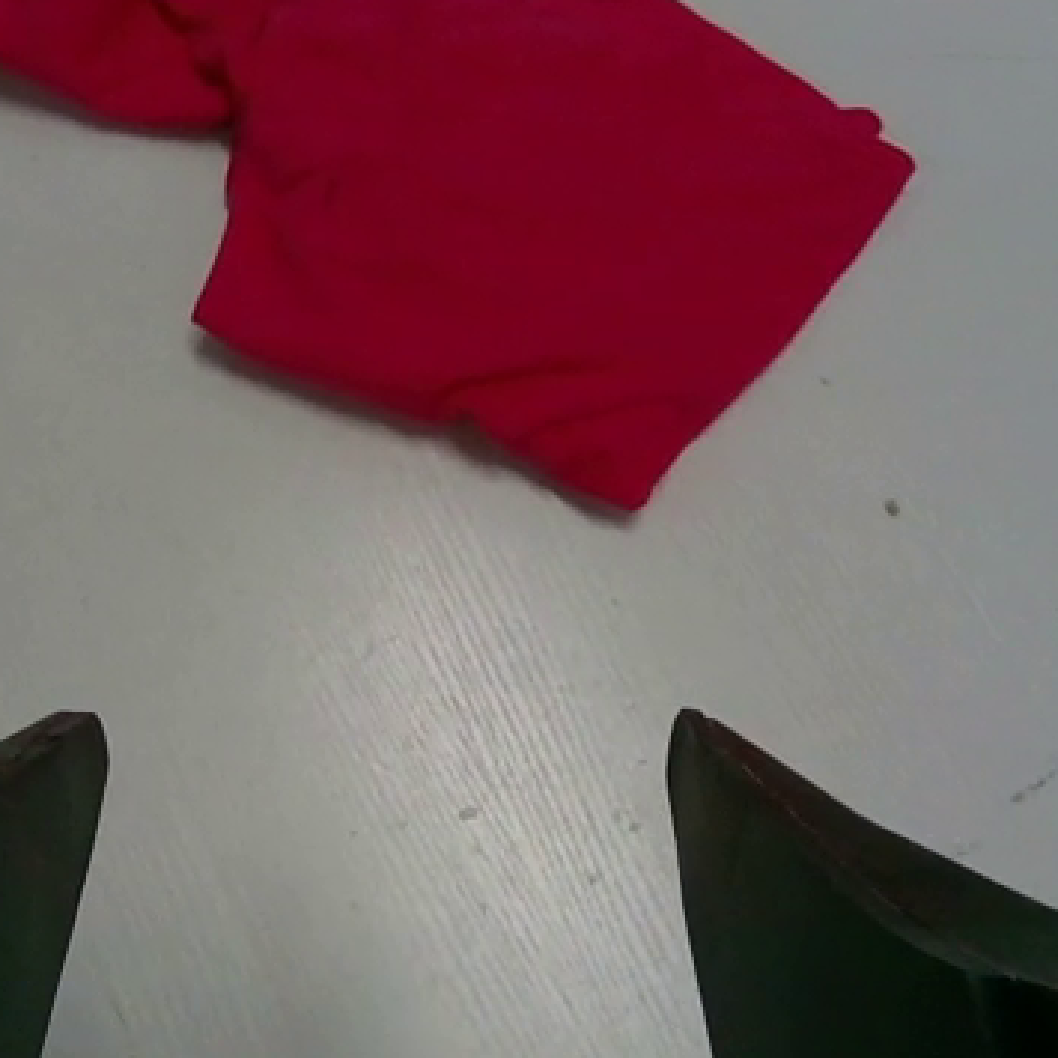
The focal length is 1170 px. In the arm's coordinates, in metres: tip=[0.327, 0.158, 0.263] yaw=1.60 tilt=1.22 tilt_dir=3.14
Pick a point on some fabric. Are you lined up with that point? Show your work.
Fabric: at (540, 219)
Going straight down, the gripper lands at: (354, 914)
Offset right in the picture ≈ 0.065 m
Offset up in the picture ≈ 0.257 m
Picture right, in the arm's axes = (cos(yaw), sin(yaw)) = (cos(1.60), sin(1.60)) = (-0.029, 1.000)
Picture up, in the arm's axes = (-sin(yaw), cos(yaw)) = (-1.000, -0.029)
Move = offset right · picture right + offset up · picture up = 0.065 · (-0.029, 1.000) + 0.257 · (-1.000, -0.029) = (-0.259, 0.058) m
New position = tip + move = (0.327, 0.158) + (-0.259, 0.058) = (0.068, 0.216) m
Distance to move = √((-0.259)² + 0.058²) = 0.265 m
Lined up (within 0.02 m)? 0.265 ≥ 0.02, so no
